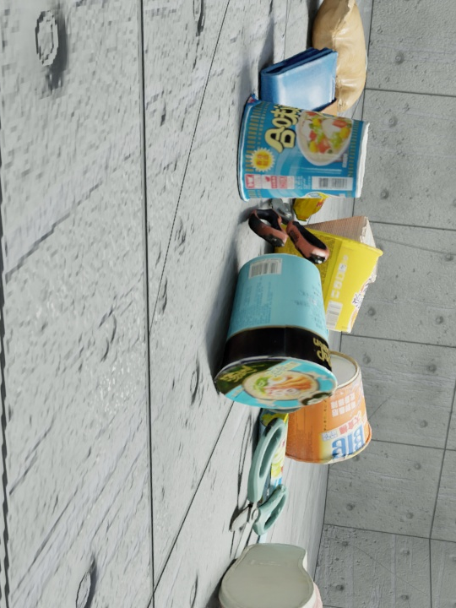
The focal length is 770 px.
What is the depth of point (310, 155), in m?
0.666
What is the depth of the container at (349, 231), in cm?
111.7
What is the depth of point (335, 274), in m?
0.900
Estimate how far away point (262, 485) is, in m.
0.933
